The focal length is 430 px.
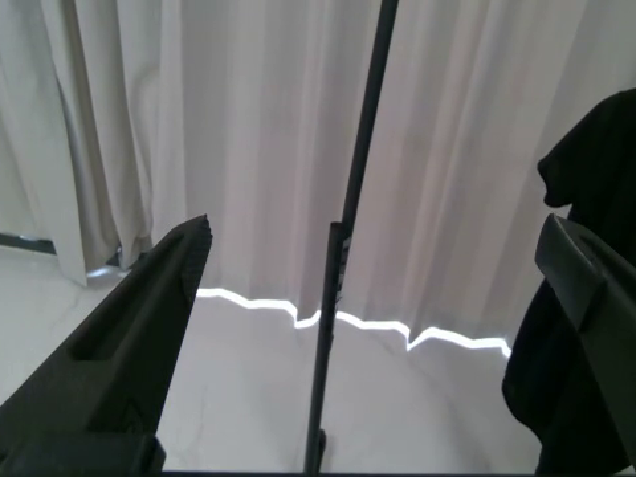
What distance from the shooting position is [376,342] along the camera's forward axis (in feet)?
5.070

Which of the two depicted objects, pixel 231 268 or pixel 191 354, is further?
pixel 231 268

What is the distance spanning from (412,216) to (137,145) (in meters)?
0.977

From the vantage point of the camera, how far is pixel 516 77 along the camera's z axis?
120.6cm

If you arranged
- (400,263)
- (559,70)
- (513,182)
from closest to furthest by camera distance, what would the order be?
(559,70) → (513,182) → (400,263)

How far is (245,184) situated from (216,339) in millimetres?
543

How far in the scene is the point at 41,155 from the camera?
147.4 centimetres

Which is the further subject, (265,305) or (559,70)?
(265,305)

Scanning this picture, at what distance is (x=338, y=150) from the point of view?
4.572 feet

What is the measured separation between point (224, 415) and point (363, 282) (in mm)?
672

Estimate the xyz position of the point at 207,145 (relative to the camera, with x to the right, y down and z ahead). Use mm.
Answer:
(-368, -310, 1449)

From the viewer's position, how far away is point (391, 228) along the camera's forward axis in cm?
149.4

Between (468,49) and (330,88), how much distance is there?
1.358 ft

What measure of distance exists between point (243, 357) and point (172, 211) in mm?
572

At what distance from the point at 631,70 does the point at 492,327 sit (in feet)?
3.110

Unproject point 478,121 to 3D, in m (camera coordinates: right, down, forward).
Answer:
(0.493, -0.358, 1.286)

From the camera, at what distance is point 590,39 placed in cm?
111.2

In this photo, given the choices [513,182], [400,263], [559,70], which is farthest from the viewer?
[400,263]

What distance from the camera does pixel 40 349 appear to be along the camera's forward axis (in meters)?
1.364

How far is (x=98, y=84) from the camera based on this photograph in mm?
1377

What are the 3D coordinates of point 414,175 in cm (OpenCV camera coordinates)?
(31.7, -20.6, 140.1)

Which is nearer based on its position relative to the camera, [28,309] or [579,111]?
[579,111]

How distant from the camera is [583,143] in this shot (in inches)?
25.11
